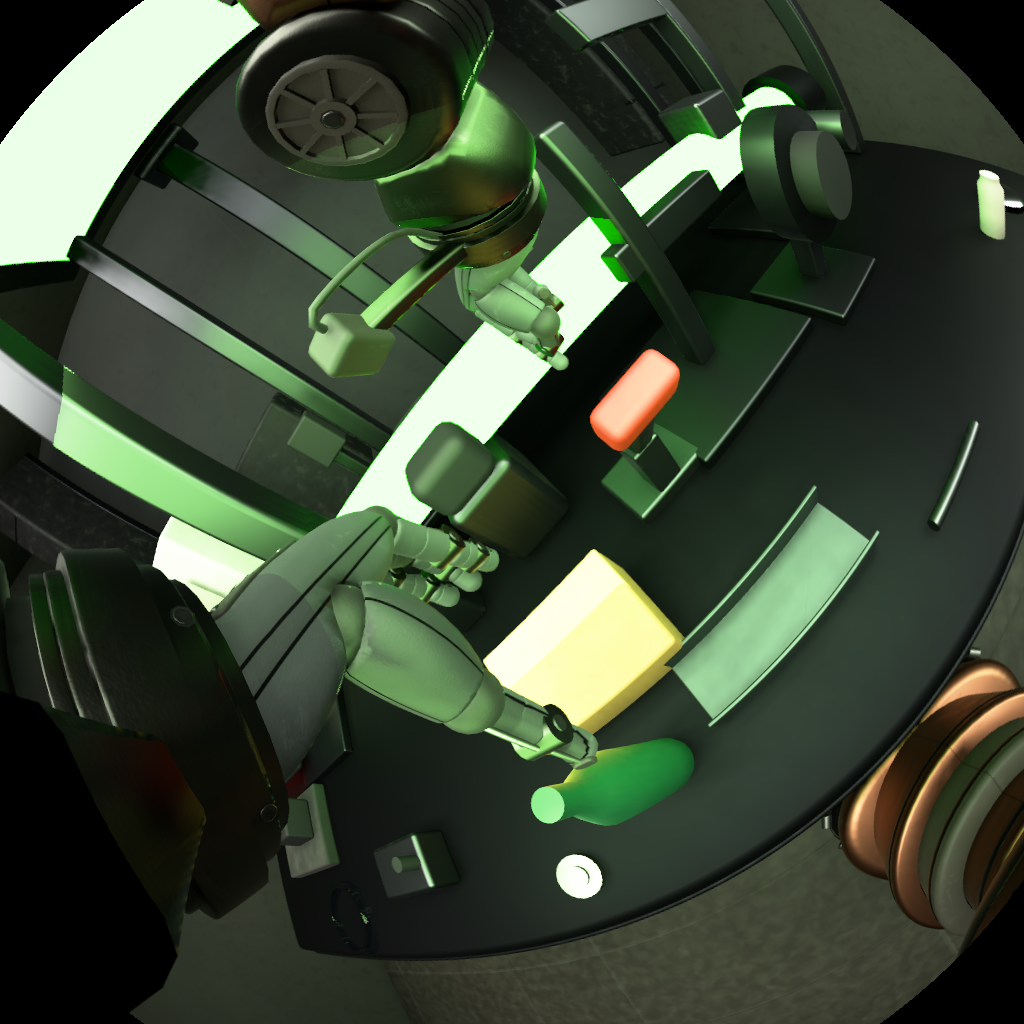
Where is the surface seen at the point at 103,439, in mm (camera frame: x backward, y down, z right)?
(-206, -69, -390)

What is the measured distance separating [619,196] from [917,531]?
42.0 cm

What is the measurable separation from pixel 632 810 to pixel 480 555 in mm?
191

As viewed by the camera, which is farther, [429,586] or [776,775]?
[776,775]

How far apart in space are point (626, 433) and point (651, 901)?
42.8 cm

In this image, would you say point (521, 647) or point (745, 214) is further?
point (745, 214)

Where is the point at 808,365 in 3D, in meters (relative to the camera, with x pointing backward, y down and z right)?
(-0.337, -0.177, 0.358)

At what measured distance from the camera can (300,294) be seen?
1.37 m

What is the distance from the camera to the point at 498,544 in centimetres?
48.6

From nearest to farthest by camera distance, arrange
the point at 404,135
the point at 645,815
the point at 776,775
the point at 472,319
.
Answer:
1. the point at 404,135
2. the point at 776,775
3. the point at 645,815
4. the point at 472,319

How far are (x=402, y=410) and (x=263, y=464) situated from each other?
990mm

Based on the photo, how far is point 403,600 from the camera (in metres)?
0.08

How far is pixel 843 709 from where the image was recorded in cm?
19.8

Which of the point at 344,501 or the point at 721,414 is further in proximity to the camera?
the point at 344,501

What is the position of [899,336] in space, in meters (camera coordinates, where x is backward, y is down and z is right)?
(-0.247, -0.210, 0.464)

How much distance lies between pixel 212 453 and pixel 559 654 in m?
2.06

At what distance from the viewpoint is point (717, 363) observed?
0.41 metres

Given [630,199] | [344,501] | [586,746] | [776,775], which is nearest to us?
[586,746]

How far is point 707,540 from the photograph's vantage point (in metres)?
0.36

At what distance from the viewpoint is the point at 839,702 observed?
8.03 inches

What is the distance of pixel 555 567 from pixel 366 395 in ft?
5.42

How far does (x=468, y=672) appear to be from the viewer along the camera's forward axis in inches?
3.26

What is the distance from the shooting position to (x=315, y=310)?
0.10m
